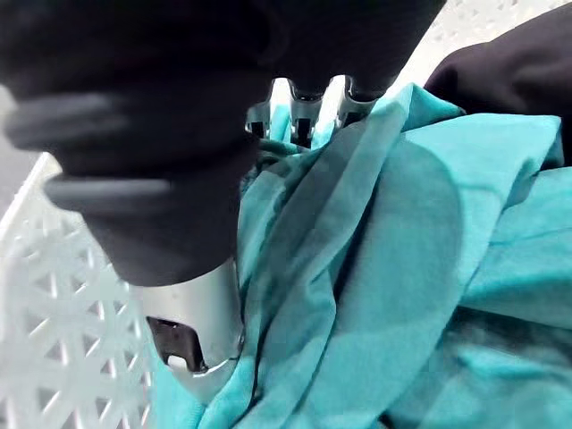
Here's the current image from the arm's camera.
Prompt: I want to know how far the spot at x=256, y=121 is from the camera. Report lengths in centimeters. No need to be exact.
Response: 14 centimeters

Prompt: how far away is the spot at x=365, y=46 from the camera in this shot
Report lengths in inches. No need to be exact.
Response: 3 inches

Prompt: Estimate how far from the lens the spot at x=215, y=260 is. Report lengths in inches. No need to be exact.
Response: 3 inches

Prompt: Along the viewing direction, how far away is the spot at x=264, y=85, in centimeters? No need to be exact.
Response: 6 centimeters

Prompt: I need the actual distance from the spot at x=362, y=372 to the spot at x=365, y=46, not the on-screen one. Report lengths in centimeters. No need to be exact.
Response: 9 centimeters

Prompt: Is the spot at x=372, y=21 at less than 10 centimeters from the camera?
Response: yes

